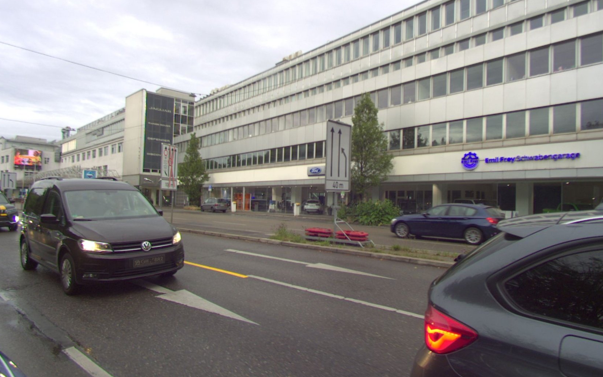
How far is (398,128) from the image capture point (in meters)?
28.9

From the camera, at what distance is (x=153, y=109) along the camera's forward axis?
61.5 metres

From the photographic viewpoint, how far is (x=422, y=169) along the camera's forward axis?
1061 inches

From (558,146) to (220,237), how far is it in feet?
63.7

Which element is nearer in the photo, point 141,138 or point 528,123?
point 528,123

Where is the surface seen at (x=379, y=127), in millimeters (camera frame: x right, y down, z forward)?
(5843, -4477, 27612)

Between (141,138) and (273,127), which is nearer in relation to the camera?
(273,127)

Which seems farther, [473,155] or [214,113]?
[214,113]

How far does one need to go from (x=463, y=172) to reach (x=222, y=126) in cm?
3432

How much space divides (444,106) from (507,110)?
4256 millimetres

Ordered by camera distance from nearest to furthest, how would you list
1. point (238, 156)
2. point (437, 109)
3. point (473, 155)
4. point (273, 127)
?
point (473, 155) < point (437, 109) < point (273, 127) < point (238, 156)

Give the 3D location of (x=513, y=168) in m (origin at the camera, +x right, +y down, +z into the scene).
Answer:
(12.88, -1.17, 22.32)

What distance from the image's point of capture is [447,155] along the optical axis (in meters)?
25.6

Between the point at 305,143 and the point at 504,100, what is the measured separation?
1873cm

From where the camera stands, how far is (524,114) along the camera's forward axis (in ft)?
80.5

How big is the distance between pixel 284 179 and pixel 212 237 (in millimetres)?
26725

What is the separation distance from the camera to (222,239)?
12131 millimetres

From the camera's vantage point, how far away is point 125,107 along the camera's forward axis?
214ft

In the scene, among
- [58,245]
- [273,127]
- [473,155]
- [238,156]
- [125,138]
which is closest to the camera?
[58,245]

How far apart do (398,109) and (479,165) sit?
25.6ft

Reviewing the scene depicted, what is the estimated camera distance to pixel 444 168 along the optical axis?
1009 inches

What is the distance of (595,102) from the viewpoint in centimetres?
2112

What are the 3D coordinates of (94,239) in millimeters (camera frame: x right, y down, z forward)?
(-2998, 721, 5248)
